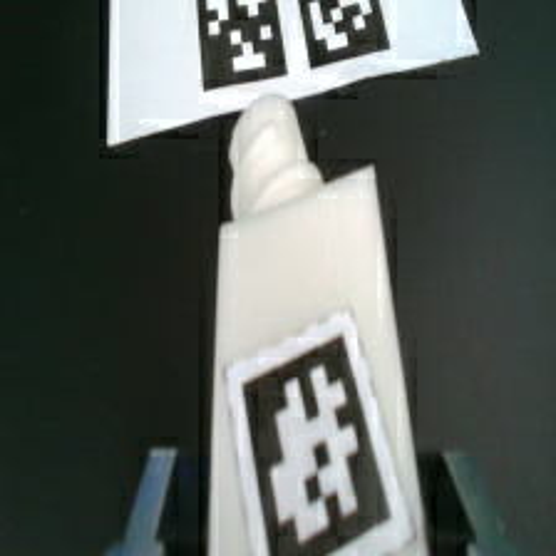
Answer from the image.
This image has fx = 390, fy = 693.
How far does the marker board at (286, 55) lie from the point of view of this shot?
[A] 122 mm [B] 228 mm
B
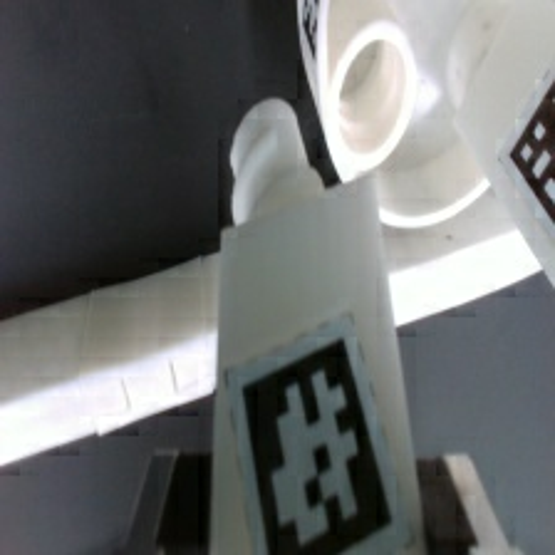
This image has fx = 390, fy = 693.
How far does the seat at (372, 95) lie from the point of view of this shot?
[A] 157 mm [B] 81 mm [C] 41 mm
A
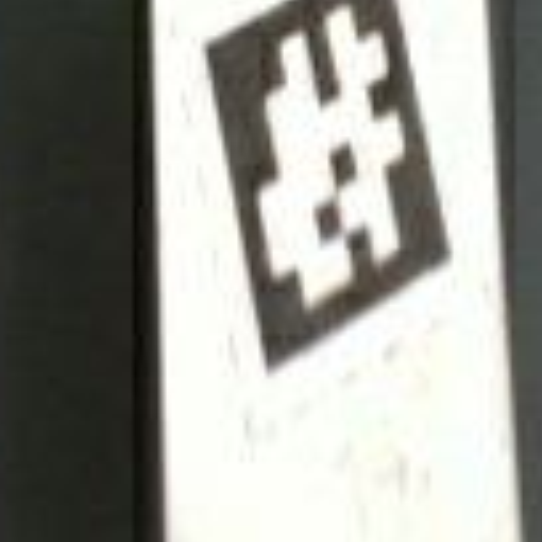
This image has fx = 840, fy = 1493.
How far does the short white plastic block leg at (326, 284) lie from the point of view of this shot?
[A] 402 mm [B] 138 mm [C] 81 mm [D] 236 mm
C
